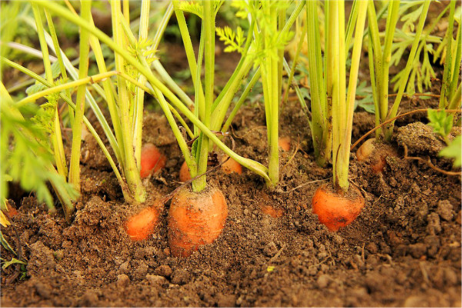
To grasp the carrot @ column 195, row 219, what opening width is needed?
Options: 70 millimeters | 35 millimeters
35 millimeters
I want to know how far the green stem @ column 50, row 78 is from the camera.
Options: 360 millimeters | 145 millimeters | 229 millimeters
360 millimeters
